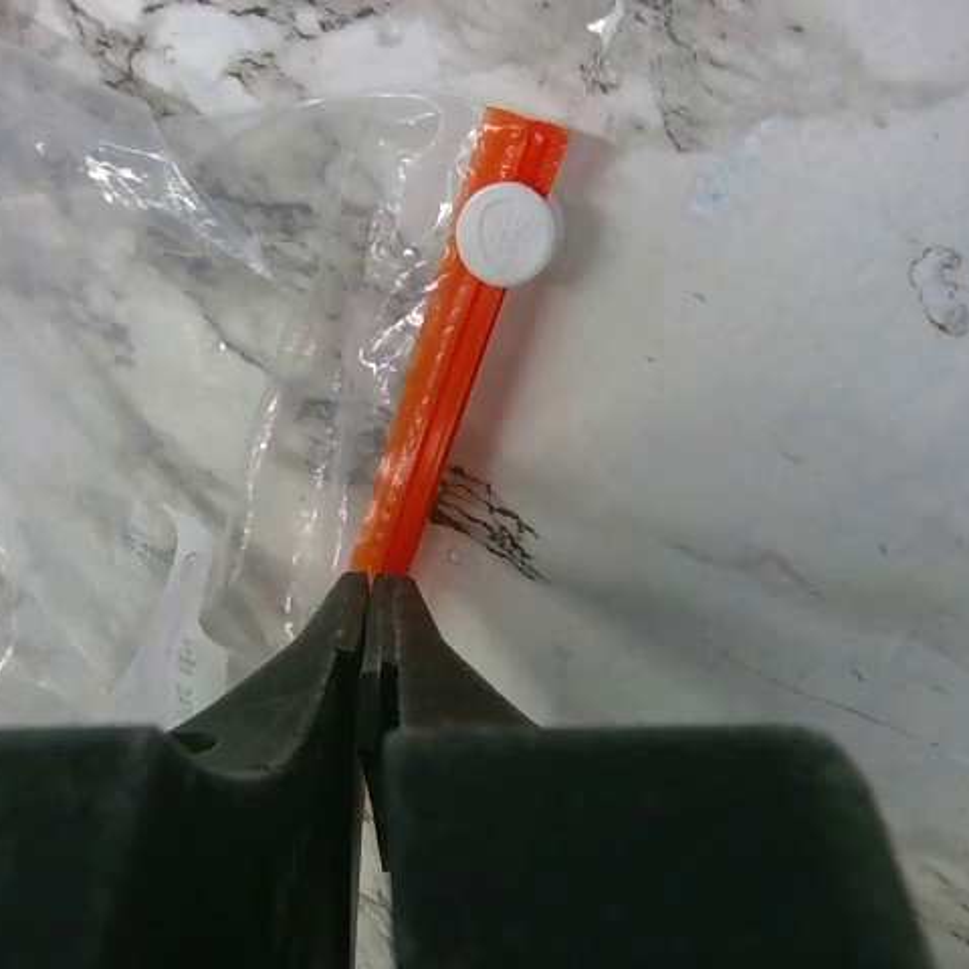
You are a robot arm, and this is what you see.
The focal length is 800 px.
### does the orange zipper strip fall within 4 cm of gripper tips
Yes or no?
no

